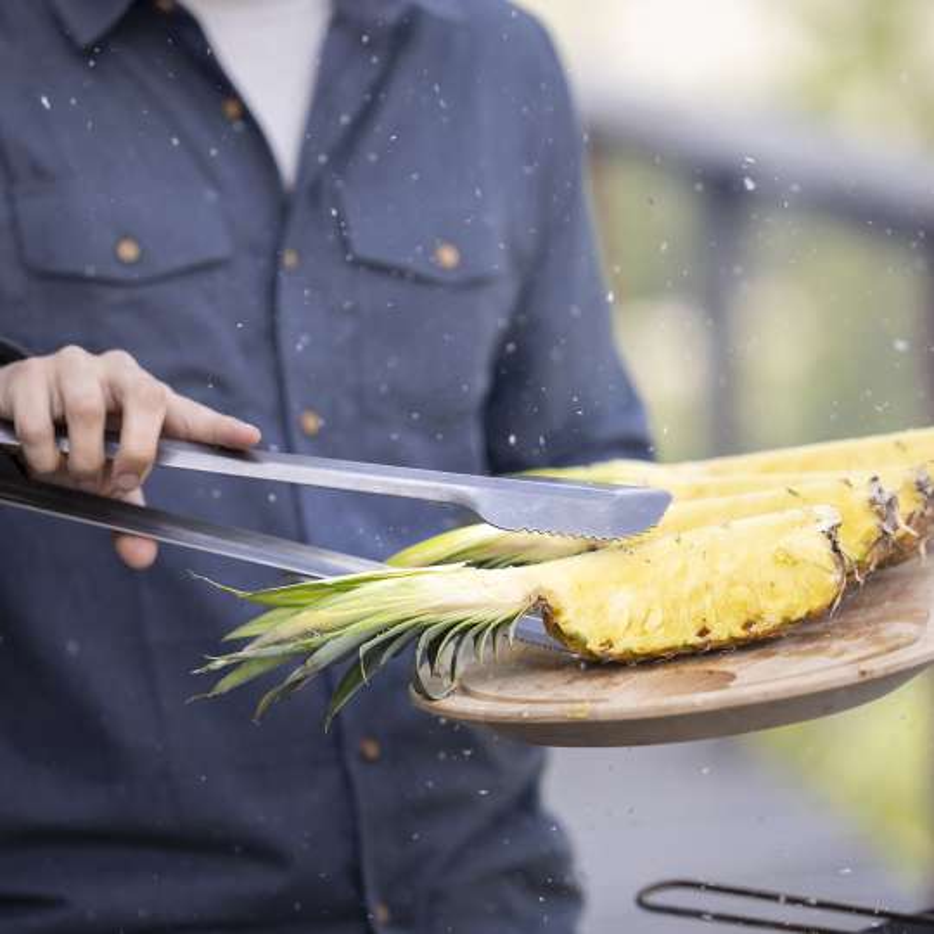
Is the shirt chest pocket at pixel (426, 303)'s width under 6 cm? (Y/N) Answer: N
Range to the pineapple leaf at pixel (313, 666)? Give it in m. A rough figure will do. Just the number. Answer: 1.24
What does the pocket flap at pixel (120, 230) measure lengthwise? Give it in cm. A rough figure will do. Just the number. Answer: 13
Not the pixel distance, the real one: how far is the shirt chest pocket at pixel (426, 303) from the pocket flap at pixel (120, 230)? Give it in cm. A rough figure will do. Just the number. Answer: 20
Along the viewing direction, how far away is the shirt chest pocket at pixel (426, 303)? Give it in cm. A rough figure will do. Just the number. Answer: 164
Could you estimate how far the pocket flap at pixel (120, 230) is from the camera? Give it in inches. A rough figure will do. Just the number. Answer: 61
